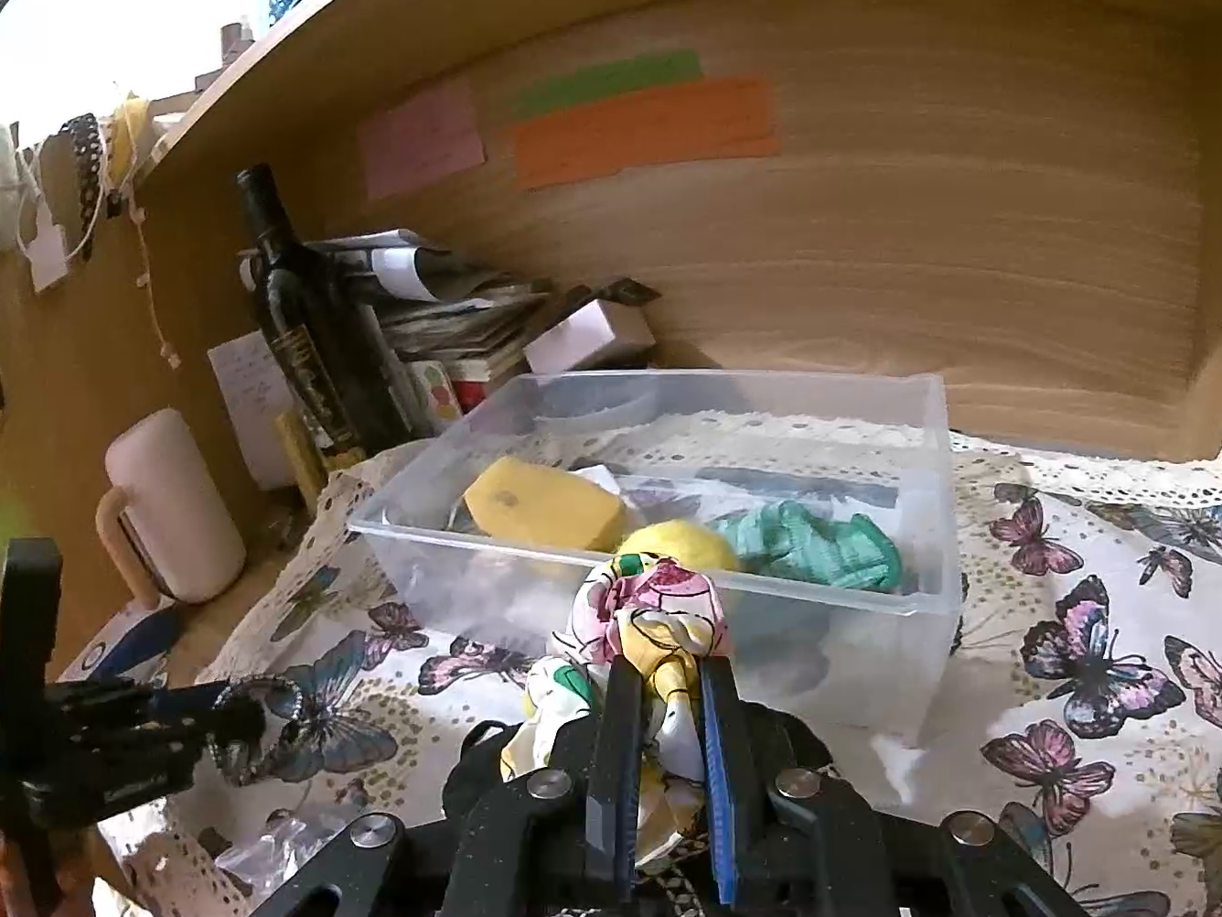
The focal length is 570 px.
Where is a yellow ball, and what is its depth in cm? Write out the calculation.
Pixel: (686, 541)
Endpoints: (634, 532), (734, 554)
Size in pixels = √((734 − 634)² + (554 − 532)²) = 102 px
True size ≈ 3.9 cm
Distance from the camera = focal length × true size / size in pixels = 570 × 3.9 / 102 = 21.8 cm
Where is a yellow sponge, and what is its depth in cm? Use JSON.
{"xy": [519, 500], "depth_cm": 24.0}
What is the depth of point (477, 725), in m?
0.224
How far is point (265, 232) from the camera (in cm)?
27.5
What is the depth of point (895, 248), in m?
0.328
